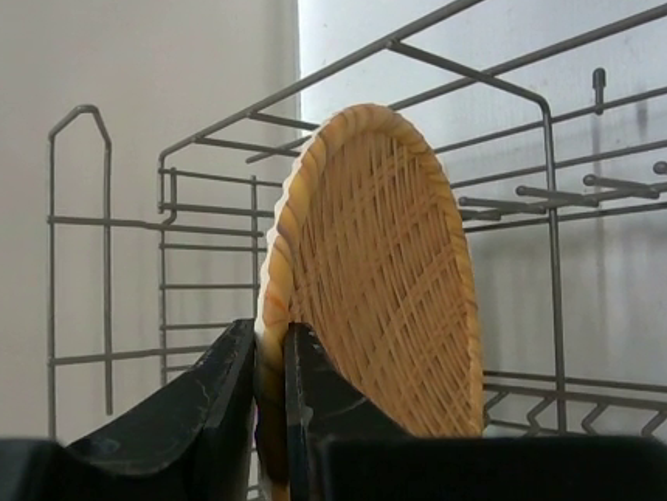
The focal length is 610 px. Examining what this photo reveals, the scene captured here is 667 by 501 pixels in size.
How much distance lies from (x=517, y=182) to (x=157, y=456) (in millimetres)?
361

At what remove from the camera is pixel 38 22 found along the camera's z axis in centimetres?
44.8

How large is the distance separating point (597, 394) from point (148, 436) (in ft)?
1.038

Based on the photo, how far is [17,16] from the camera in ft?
1.441

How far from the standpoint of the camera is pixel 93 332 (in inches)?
17.58

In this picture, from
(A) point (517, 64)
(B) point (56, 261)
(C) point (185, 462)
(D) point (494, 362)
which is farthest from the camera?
(B) point (56, 261)

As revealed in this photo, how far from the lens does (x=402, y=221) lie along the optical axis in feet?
0.741

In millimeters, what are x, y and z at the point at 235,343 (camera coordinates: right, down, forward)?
(-20, 19, 123)

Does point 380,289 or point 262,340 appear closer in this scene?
point 262,340

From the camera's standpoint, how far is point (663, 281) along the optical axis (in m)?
0.325

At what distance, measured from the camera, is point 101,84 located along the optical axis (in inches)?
18.69

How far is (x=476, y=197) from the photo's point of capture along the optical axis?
16.43 inches

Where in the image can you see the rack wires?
(549, 93)

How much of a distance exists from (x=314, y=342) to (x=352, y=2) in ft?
1.521

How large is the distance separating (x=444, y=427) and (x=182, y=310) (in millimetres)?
286

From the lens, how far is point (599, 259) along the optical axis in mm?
351

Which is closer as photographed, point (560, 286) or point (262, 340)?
point (262, 340)

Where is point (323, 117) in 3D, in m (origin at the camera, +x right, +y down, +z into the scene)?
(-0.010, -0.120, 0.551)

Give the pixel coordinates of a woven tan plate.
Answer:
(379, 264)
